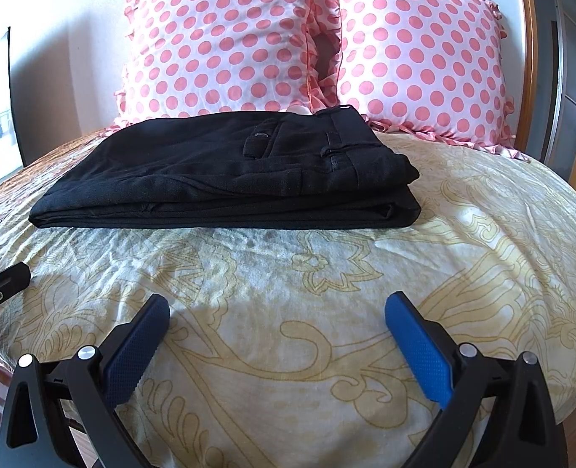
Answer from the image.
(1) If I drew a straight line from pixel (155, 91) to the pants at (228, 176), how long would it be? Tell me briefly.
Solution: The distance from pixel (155, 91) to the pants at (228, 176) is 0.433 metres.
(2) If I drew a straight line from pixel (117, 54) to pixel (163, 249), how long would it be? Tell me briefly.
Solution: The distance from pixel (117, 54) to pixel (163, 249) is 0.701 metres.
(3) If I drew a straight line from pixel (85, 285) to pixel (142, 159), how long would it be? Tell me briefly.
Solution: The distance from pixel (85, 285) to pixel (142, 159) is 0.152 metres.
